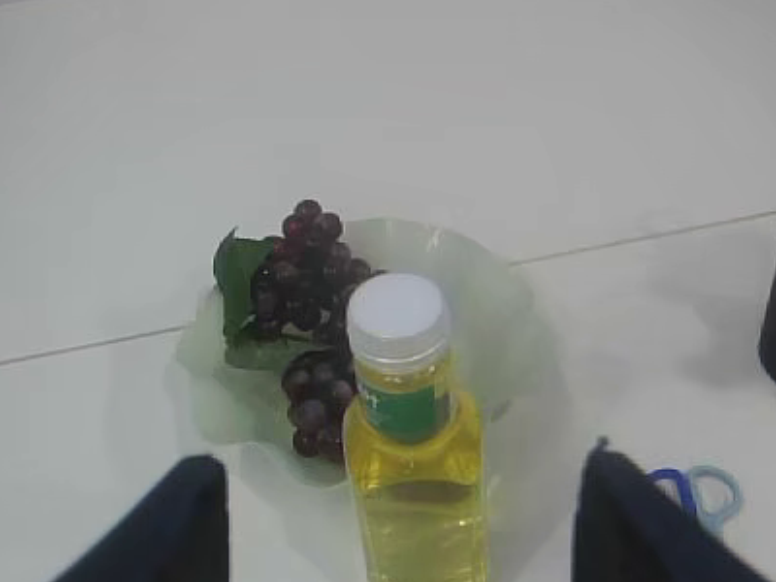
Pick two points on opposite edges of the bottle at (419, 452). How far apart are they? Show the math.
Real size ≈ 5.8 cm
Endpoints: (346, 456), (482, 450)
Size in the image = √((482 - 346)² + (456 - 450)²) = 136 px
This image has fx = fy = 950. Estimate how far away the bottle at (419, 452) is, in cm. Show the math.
Distance from the camera = focal length × real size / size in the image = 950 × 5.8 / 136 = 40.5 cm
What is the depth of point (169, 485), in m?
0.107
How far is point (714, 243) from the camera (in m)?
0.680
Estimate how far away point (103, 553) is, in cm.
9.3
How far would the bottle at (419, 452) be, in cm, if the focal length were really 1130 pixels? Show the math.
Distance from the camera = focal length × real size / size in the image = 1130 × 5.8 / 136 = 48.2 cm
